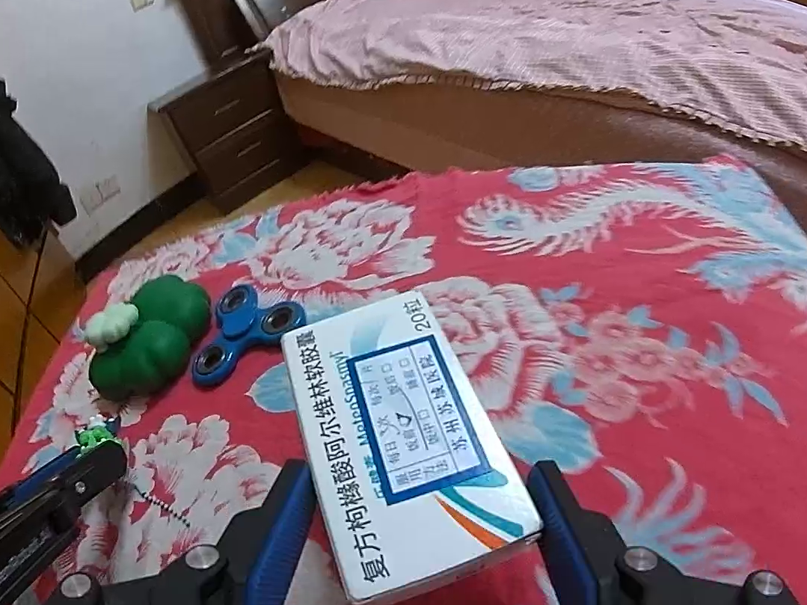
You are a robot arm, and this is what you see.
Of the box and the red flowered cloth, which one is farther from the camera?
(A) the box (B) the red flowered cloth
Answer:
B
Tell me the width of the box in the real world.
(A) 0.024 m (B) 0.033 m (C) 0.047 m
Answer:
C
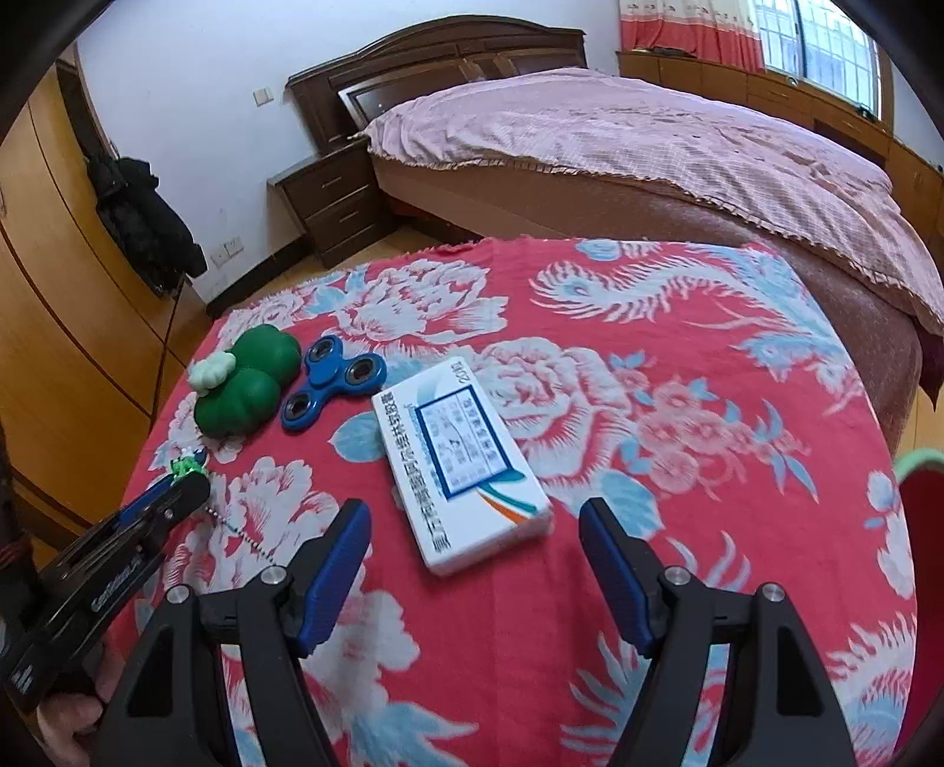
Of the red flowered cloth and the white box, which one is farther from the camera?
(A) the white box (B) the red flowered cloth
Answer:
B
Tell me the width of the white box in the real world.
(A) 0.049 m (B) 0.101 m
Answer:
A
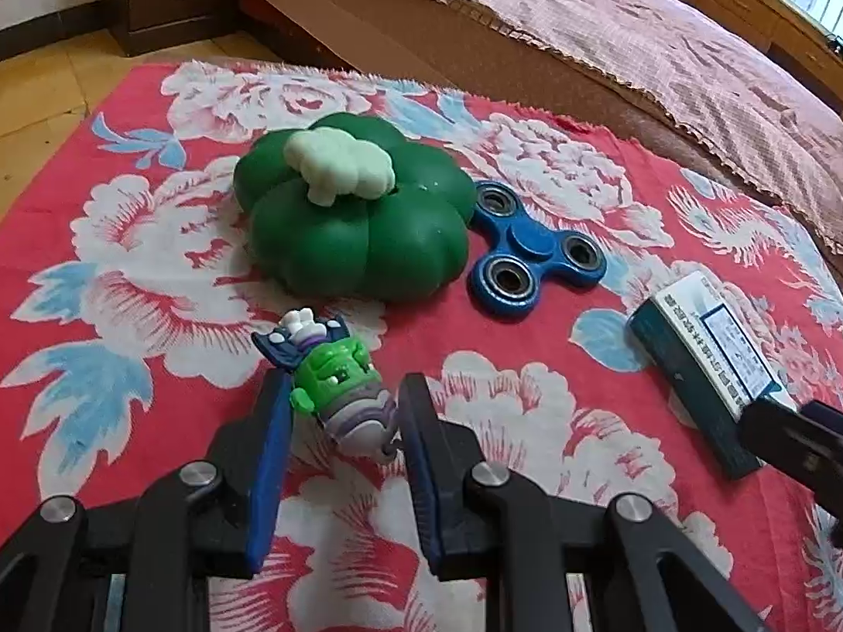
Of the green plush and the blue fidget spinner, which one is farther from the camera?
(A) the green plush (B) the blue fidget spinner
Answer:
B
